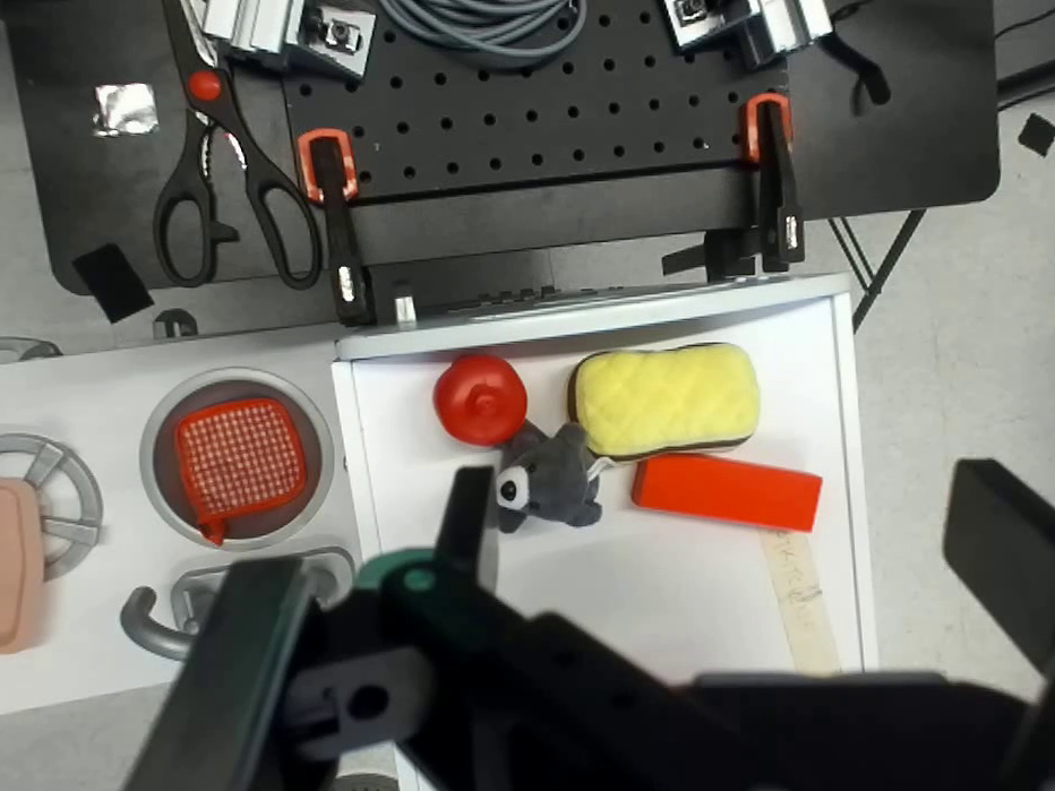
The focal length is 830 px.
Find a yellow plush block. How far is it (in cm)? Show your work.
Position in the image: (654, 400)
Endpoints: (570, 409), (758, 395)
Size in the image = √((758 - 570)² + (409 - 395)²) = 189 px
Actual size ≈ 8.5 cm
Distance = focal length · actual size / size in the image = 830 · 8.5 / 189 = 37.3 cm
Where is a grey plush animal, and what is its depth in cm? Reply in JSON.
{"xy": [549, 465], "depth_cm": 35.3}
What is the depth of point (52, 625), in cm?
71.3
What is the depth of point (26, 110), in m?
0.450
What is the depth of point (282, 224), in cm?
48.3
